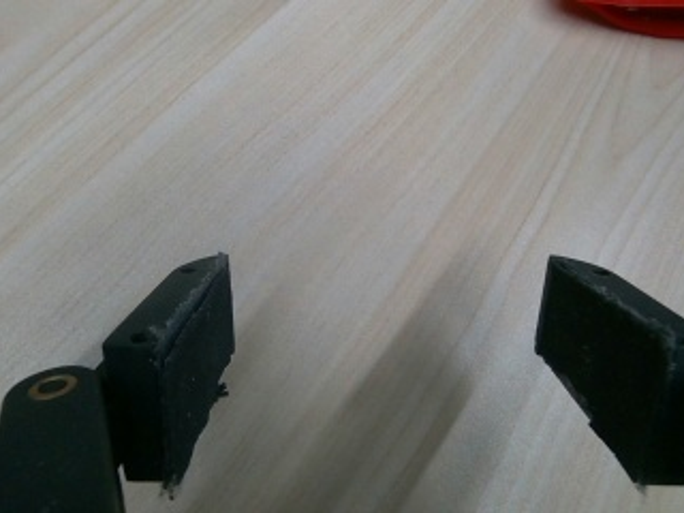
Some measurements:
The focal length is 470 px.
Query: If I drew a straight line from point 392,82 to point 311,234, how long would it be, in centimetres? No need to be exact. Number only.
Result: 6
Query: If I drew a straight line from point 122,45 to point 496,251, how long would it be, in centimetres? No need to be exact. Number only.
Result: 13
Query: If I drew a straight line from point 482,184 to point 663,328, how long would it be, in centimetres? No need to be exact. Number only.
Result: 8
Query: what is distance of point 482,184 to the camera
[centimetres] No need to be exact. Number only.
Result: 14
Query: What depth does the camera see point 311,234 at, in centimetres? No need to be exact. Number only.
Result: 13
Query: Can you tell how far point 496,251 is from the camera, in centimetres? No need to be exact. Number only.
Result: 14
